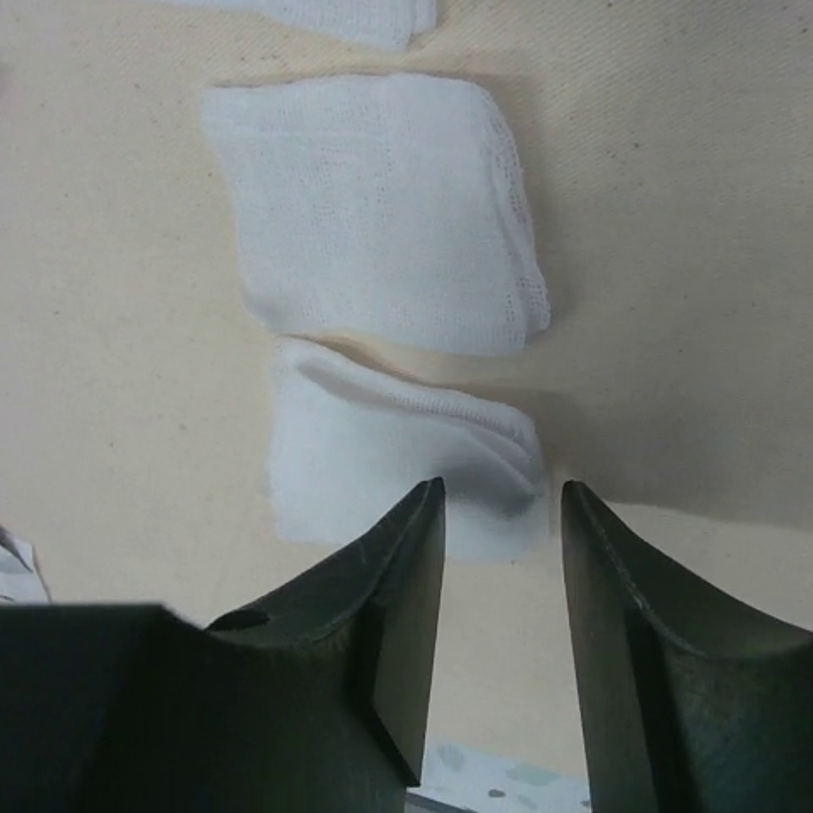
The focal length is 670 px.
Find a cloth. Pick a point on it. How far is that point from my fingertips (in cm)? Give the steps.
Where the fingertips would meet: at (501, 497), depth ~ 14.9 cm
Cloth: at (383, 219), depth ~ 12.8 cm
Ahead = object depth - fingertip depth = 12.8 - 14.9 = -2.1 cm
Right of the fingertips ~ -2.2 cm
Down from the fingertips ~ -5.6 cm
Straight-line distance = sqrt(ahead**2 + right**2 + down**2) = sqrt((-2.1)**2 + (-2.2)**2 + (-5.6)**2) = 6.4 cm
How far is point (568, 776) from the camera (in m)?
0.249
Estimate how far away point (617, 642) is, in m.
0.083
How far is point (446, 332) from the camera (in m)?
0.138
